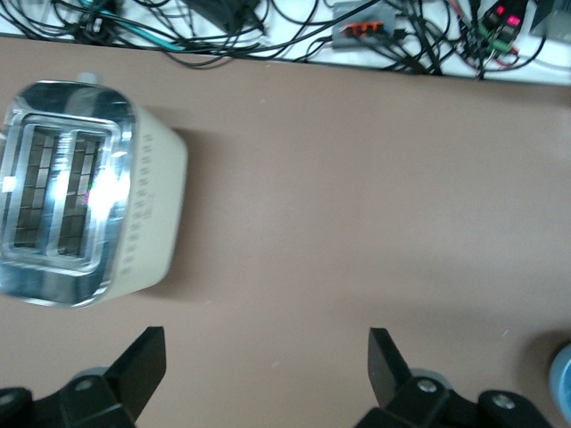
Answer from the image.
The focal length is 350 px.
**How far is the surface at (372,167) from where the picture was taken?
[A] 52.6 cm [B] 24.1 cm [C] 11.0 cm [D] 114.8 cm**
[A] 52.6 cm

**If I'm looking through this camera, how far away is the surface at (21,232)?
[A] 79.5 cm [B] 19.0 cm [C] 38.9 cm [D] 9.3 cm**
[C] 38.9 cm

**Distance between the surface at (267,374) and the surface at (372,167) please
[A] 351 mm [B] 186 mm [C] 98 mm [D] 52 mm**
[A] 351 mm

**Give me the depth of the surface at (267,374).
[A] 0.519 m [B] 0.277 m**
[A] 0.519 m

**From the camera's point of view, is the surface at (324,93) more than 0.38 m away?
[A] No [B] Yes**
[B] Yes

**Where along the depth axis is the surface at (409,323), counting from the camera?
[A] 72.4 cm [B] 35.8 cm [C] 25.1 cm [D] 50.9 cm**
[D] 50.9 cm

